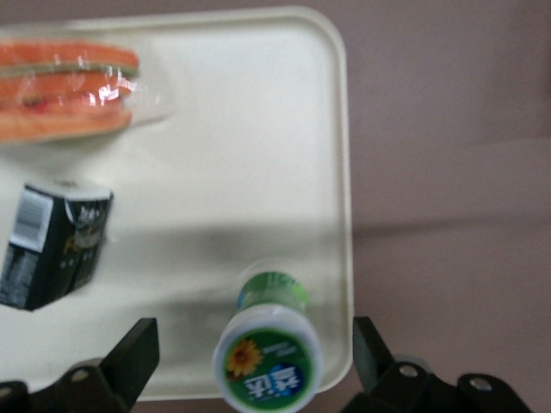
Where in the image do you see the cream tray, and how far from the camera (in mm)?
[257,130], 230 mm

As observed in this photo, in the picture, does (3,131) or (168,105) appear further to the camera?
(168,105)

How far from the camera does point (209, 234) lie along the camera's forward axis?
239 mm

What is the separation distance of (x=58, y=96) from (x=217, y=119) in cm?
9.3

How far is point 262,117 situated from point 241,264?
10.6 centimetres

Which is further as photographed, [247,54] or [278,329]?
[247,54]

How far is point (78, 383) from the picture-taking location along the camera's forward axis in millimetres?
93

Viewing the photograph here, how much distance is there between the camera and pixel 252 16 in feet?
0.717

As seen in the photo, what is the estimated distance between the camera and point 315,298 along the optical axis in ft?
0.795

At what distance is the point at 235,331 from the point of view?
0.161 m

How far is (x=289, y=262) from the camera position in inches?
9.46

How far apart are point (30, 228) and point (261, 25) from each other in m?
0.189

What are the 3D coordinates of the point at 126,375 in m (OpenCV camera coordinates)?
(-0.052, 0.057, 0.112)

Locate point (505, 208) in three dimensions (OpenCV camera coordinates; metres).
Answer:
(0.162, 0.001, 0.235)

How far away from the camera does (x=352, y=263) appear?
242 mm

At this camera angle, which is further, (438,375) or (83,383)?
(438,375)

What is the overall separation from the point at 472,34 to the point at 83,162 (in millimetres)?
283

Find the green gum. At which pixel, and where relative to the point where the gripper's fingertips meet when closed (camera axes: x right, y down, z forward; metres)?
[267,364], offset (0.004, 0.024, 0.007)

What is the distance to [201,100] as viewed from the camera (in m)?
0.229
